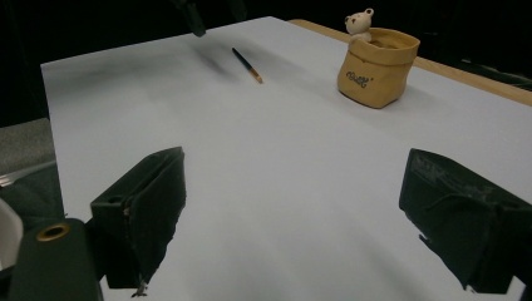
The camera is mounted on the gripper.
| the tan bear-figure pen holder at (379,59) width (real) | 7.4 cm |
